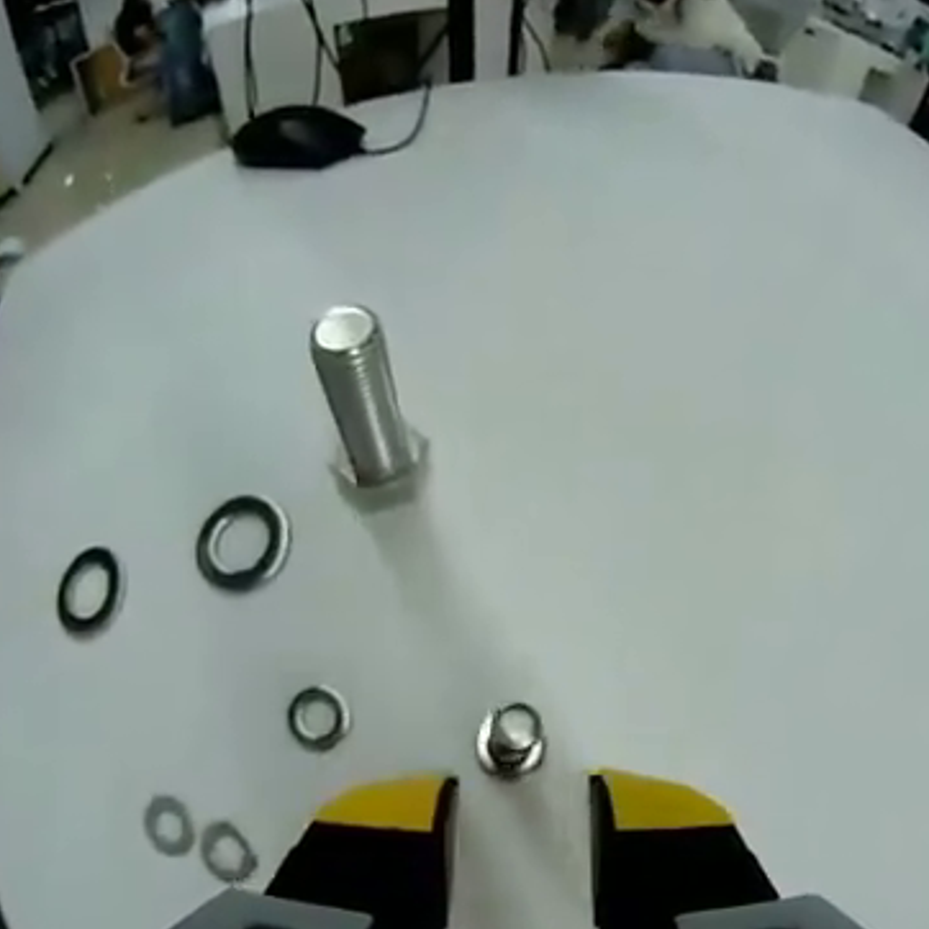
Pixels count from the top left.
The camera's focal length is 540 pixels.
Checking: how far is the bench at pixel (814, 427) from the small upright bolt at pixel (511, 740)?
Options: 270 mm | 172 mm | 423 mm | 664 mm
172 mm

